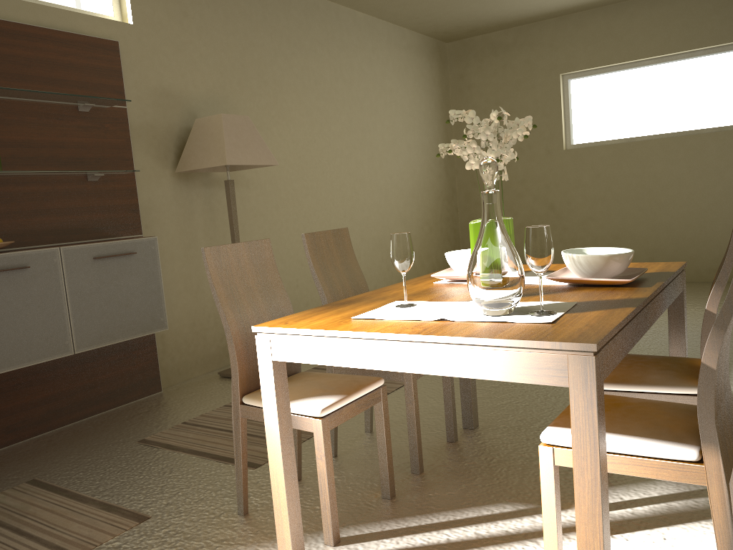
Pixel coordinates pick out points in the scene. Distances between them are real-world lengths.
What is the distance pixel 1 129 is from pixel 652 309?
3274 millimetres

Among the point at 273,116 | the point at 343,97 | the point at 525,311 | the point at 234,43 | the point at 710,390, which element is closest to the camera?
the point at 710,390

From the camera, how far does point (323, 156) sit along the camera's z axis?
18.9ft

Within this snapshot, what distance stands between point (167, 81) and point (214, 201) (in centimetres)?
88

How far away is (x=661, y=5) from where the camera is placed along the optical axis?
6501mm

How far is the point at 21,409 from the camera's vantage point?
11.3ft

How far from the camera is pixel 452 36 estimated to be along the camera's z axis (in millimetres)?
7516

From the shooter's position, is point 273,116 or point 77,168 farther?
point 273,116

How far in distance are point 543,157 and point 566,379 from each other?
640 cm

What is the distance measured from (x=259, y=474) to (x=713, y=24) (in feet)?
20.4

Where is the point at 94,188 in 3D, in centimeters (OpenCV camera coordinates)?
(-163, -52, 382)

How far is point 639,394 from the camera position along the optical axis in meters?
2.06

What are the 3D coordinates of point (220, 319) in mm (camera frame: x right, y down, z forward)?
(-1084, 331, 4701)

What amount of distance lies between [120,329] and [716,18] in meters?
6.21

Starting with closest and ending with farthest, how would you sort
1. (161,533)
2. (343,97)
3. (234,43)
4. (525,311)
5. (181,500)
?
(525,311)
(161,533)
(181,500)
(234,43)
(343,97)

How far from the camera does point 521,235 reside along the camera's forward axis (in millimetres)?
7659

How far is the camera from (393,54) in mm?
6782

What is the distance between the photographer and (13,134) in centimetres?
342

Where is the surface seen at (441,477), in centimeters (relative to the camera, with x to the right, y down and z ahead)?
(30, 82, 257)

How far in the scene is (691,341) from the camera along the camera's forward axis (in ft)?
14.2

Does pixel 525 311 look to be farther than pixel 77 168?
No

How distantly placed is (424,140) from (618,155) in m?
2.14

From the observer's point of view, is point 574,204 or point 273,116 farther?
point 574,204
